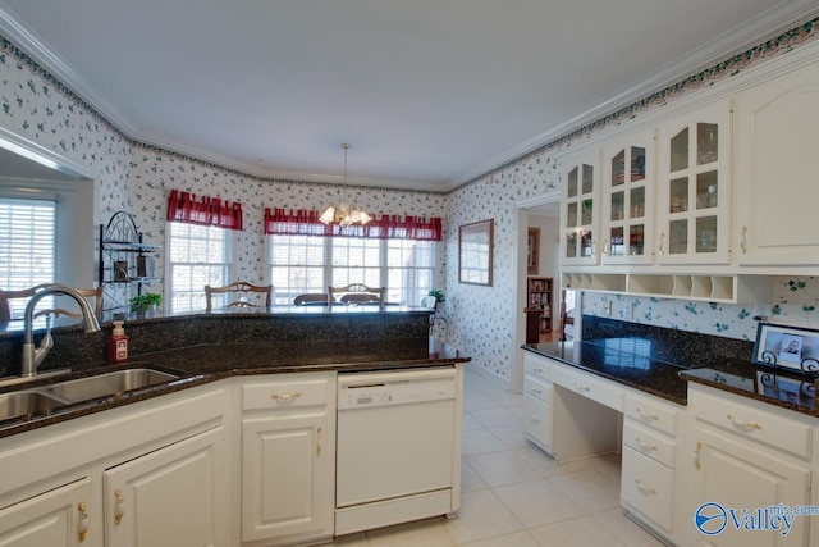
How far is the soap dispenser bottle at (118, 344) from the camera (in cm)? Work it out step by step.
Edge pixels: (118, 320), (118, 362)
True size ≈ 20.3 cm
Size in the image = 362 − 320 = 42 px
Focal length ≈ 380 px
Distance from the camera = focal length × true size ÷ size in the image = 380 × 20.3 ÷ 42 = 183.7 cm
